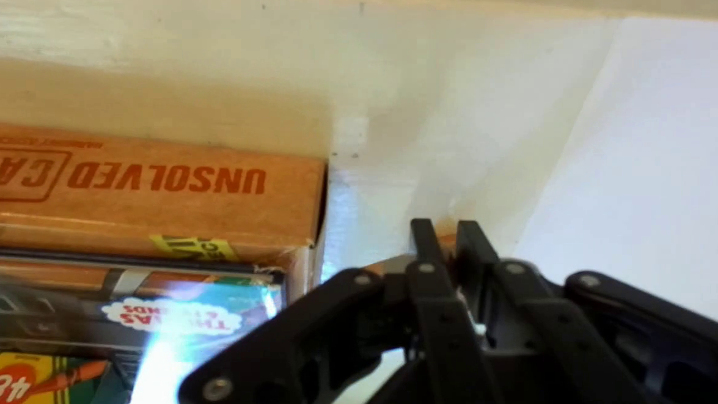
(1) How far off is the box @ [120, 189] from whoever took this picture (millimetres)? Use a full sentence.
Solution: In this image, the depth of the box @ [120, 189] is roughly 175 mm.
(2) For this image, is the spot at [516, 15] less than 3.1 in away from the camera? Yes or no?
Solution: no
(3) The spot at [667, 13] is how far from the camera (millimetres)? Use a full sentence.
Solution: From where the picture was taken, the spot at [667, 13] is about 161 mm away.
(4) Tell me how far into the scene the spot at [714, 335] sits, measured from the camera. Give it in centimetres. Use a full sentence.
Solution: From where the picture was taken, the spot at [714, 335] is about 9.8 cm away.
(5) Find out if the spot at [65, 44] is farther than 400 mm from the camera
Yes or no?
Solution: no
